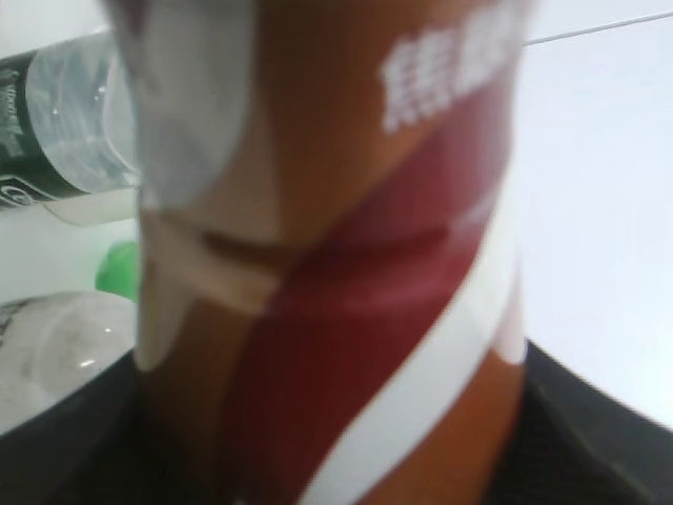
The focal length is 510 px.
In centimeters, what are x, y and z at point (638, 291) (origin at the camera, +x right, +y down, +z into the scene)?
(24.2, 4.7, 42.0)

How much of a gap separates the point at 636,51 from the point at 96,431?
1.562ft

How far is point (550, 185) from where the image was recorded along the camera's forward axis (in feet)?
1.410

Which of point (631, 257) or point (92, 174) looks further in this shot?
point (631, 257)

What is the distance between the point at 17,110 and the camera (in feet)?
0.603

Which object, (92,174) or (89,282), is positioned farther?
(89,282)

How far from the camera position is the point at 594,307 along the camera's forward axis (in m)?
0.421

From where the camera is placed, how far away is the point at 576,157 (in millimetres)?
427

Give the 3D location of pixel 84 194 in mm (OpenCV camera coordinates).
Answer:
(-95, -15, 194)

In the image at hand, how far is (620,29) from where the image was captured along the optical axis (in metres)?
0.421

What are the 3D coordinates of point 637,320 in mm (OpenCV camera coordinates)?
(241, 70, 419)

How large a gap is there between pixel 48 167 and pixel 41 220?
0.075 meters

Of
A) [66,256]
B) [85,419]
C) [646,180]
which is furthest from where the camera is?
[646,180]

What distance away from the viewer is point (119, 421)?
7.3 cm

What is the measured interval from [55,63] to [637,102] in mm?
417

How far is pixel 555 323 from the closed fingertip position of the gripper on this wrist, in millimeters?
352

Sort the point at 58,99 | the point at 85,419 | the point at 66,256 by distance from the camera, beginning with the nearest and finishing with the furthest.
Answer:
the point at 85,419
the point at 58,99
the point at 66,256

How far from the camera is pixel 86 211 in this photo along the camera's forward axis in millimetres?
273

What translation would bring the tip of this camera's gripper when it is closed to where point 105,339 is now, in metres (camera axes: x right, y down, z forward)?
(-0.061, 0.003, 0.017)

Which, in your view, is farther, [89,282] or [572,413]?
[89,282]

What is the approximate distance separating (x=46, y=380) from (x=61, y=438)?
76 millimetres

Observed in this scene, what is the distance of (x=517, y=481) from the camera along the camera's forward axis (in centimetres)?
7.7

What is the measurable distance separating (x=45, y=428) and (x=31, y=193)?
0.148 meters

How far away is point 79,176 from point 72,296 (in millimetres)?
53

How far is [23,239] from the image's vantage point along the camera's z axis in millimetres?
235

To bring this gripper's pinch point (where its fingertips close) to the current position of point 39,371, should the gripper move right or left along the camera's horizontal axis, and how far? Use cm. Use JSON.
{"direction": "left", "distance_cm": 7.6}

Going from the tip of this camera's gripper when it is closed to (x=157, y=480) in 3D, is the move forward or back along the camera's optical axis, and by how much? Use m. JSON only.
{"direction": "back", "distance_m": 0.044}
